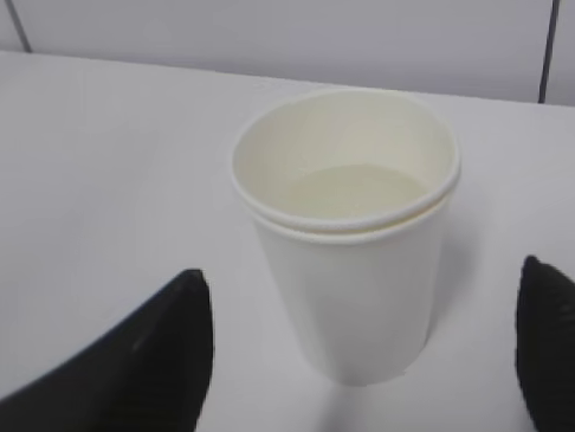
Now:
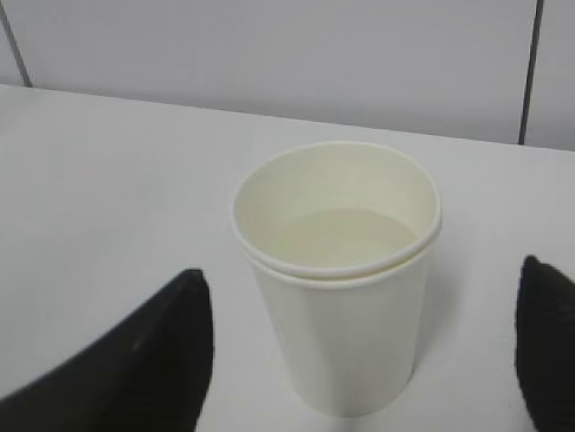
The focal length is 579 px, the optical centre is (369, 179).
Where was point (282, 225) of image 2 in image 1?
[286, 181]
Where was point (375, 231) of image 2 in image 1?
[386, 188]
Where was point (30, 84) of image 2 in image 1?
[29, 49]
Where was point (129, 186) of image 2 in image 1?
[130, 150]
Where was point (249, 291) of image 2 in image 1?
[254, 256]
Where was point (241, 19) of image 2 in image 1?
out of view
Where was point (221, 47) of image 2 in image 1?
[224, 6]
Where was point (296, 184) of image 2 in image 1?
[300, 136]
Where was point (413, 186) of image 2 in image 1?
[427, 136]
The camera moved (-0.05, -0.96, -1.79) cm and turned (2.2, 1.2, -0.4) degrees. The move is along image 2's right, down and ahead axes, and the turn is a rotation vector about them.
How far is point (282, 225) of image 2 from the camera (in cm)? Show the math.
In image 1: (286, 181)
Lens distortion: small
Corrected for the turn = (286, 181) rotated by (-2.2, -1.2, 0.4) degrees = (273, 203)
Disparity in y = 203 − 225 = -22 px
Pixels from centre = 203 − 179 = 24 px
Depth = (focal length × move down − pixels from centre × move ahead) ÷ disparity = (579 × (-0.96) − 24 × (-1.79)) ÷ (-22) = (-555.84 − (-42.96)) ÷ (-22) = -512.88 ÷ (-22) = 23.3 cm
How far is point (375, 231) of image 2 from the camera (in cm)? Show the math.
In image 1: (386, 188)
Lens distortion: small
Corrected for the turn = (386, 188) rotated by (-2.2, -1.2, 0.4) degrees = (374, 210)
Disparity in y = 210 − 231 = -21 px
Pixels from centre = 210 − 179 = 31 px
Depth = (focal length × move down − pixels from centre × move ahead) ÷ disparity = (579 × (-0.96) − 31 × (-1.79)) ÷ (-21) = (-555.84 − (-55.49)) ÷ (-21) = -500.35 ÷ (-21) = 23.8 cm
